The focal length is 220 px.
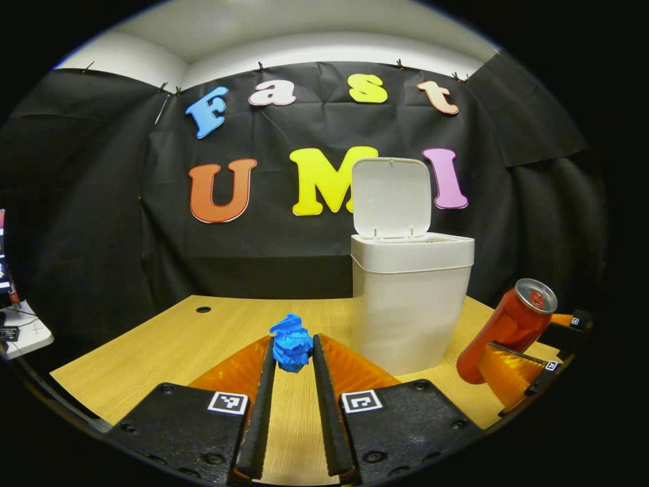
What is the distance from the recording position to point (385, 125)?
29.38 inches

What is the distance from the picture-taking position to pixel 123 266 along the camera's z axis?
0.55 meters

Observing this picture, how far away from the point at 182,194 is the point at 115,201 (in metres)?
0.30

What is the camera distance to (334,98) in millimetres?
737

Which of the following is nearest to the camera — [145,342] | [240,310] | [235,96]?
[145,342]

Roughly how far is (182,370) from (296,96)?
3.695 feet

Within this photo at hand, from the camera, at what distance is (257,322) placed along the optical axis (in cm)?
53.9

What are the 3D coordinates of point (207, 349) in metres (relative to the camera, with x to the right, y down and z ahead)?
(-0.251, 0.269, 0.373)

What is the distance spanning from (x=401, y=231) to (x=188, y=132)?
0.99 m

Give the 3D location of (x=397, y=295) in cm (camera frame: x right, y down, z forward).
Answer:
(10.2, 8.1, 28.0)

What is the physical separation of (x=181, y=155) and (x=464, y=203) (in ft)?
3.98

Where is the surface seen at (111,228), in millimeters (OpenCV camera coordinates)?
(-771, -69, 499)

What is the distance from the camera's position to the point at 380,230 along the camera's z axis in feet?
1.52

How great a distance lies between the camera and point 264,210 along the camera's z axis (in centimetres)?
76.1

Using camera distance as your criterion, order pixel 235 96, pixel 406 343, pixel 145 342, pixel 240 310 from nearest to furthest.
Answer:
pixel 406 343
pixel 145 342
pixel 240 310
pixel 235 96

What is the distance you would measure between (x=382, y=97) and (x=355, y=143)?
33.2cm

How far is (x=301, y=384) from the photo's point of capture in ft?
0.97

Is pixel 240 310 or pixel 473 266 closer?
pixel 240 310

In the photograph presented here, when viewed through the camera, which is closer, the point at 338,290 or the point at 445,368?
the point at 445,368

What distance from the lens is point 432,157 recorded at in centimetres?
72.5

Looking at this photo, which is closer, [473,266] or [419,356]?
[419,356]

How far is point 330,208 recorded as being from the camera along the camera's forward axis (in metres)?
0.76

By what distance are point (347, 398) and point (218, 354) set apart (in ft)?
1.40
